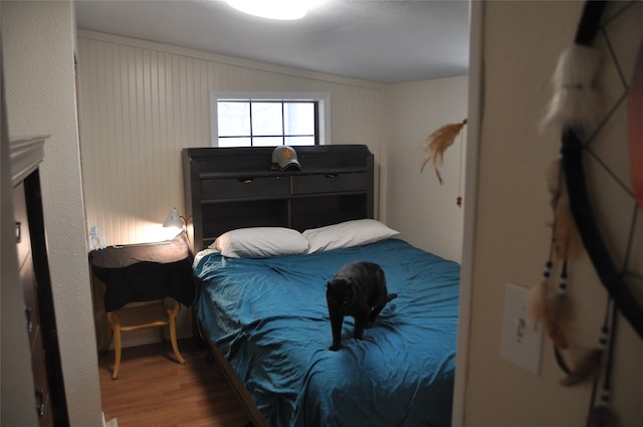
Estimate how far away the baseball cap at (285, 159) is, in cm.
413.3
